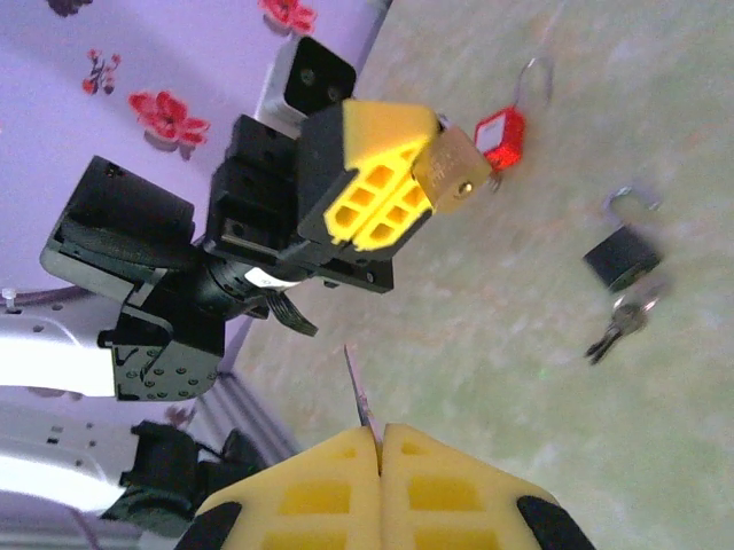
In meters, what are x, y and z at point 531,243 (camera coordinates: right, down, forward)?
(0.116, -0.023, 0.321)

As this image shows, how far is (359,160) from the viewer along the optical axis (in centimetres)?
17.1

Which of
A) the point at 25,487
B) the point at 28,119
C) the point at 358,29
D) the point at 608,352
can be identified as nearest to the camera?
the point at 608,352

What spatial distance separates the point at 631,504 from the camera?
21.1cm

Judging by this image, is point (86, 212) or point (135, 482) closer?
point (86, 212)

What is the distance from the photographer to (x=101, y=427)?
1.280 ft

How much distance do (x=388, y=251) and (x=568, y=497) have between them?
16.3 centimetres

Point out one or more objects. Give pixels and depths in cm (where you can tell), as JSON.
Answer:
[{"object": "black lock", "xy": [617, 254], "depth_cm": 25.0}, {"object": "red lock", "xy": [500, 133], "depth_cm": 36.1}, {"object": "brass lock", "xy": [457, 177], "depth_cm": 15.6}, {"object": "key", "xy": [358, 395]}]

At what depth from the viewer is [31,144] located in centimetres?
60.2

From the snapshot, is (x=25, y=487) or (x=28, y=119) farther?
(x=28, y=119)

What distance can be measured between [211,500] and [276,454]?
1.500ft

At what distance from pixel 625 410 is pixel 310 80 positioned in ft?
0.789

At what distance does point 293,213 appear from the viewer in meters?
0.212

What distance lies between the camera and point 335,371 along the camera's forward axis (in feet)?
1.499

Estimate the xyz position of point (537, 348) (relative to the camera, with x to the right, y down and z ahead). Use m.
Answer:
(0.107, 0.047, 0.284)

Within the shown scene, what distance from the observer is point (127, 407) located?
2.303 feet

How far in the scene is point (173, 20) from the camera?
2.184 feet
